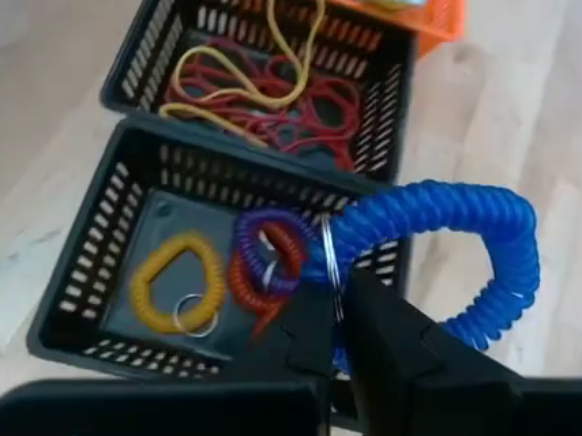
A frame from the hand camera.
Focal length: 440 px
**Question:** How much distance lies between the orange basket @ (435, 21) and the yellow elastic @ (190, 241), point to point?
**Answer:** 21.2 centimeters

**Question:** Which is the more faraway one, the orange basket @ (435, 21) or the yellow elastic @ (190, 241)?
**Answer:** The orange basket

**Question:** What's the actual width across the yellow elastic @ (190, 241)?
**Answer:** 5.1 centimeters

